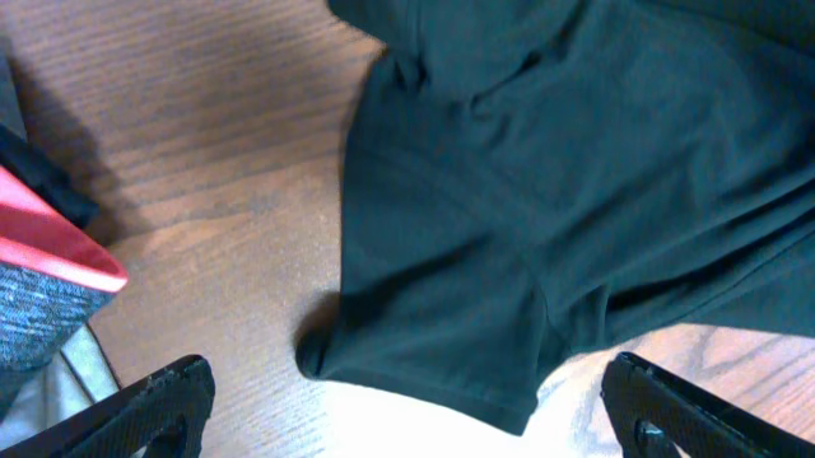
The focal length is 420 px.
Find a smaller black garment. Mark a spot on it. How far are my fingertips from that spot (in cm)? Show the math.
Where the fingertips would meet: at (405, 375), depth: about 9.5 cm
Smaller black garment: at (23, 159), depth: about 17.7 cm
Ahead = object depth - fingertip depth = 17.7 - 9.5 = 8.2 cm
Right of the fingertips: about -16.6 cm
Down from the fingertips: about -6.4 cm
Total distance = sqrt(ahead^2 + right^2 + down^2) = sqrt(8.2^2 + (-16.6)^2 + (-6.4)^2) = 19.6 cm
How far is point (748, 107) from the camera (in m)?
0.305
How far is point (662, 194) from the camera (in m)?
0.288
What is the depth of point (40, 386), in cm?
19.4
